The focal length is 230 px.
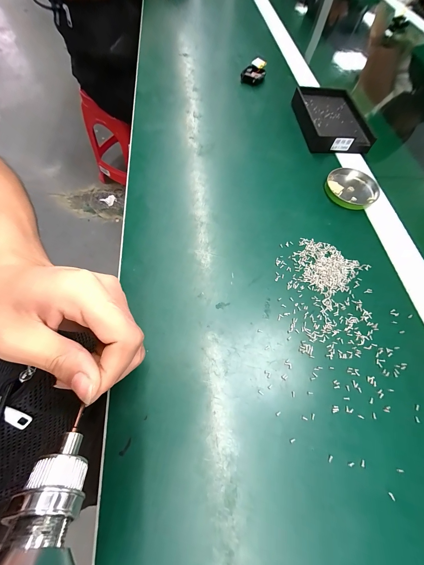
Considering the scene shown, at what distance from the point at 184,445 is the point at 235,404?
0.157 feet

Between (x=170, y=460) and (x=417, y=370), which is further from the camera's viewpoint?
(x=417, y=370)

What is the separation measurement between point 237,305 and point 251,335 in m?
0.031

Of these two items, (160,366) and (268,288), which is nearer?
(160,366)

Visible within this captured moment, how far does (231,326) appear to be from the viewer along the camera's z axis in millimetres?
213

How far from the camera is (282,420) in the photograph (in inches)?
7.11

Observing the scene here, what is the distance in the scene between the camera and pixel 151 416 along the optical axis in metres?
0.178

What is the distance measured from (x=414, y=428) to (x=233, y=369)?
151mm

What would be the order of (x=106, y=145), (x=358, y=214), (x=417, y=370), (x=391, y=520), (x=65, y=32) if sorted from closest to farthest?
1. (x=391, y=520)
2. (x=417, y=370)
3. (x=358, y=214)
4. (x=65, y=32)
5. (x=106, y=145)

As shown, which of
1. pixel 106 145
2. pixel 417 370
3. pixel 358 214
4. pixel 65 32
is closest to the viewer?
pixel 417 370

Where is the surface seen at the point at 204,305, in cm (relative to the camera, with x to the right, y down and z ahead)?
(-0.7, 2.3, 22.1)

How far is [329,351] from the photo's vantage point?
20.7 cm

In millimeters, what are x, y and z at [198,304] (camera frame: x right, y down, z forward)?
(-13, 21, 221)

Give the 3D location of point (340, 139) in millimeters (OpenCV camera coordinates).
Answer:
(181, -201, 318)

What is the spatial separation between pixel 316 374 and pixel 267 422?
0.059m

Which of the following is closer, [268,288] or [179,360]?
[179,360]

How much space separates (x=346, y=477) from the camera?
16.7 centimetres

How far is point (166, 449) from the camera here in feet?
0.556

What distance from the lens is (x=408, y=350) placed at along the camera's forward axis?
0.692 feet

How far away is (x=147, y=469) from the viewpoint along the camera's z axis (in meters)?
0.163

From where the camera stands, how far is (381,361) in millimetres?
205
